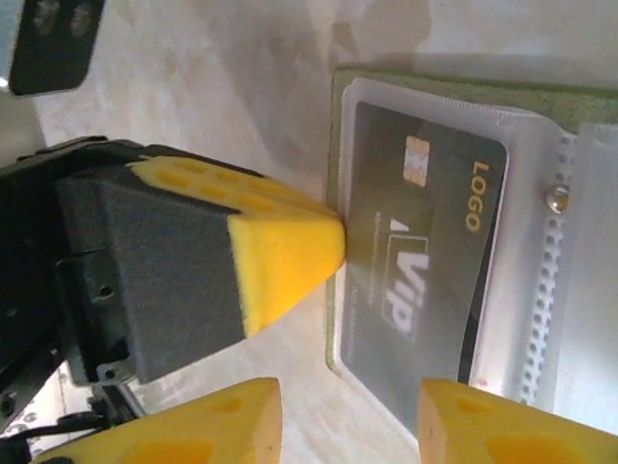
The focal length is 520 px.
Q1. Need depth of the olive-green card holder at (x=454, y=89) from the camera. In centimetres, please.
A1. It's about 12.5 centimetres away.

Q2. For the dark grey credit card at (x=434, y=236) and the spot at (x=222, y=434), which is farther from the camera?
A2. The dark grey credit card at (x=434, y=236) is more distant.

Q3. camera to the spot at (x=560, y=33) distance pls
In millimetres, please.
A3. Somewhere near 101 millimetres.

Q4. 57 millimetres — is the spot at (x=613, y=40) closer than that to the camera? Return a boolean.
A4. False

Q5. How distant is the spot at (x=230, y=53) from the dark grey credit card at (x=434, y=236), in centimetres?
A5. approx 12.6 centimetres

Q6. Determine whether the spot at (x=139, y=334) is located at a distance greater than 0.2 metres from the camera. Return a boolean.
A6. False

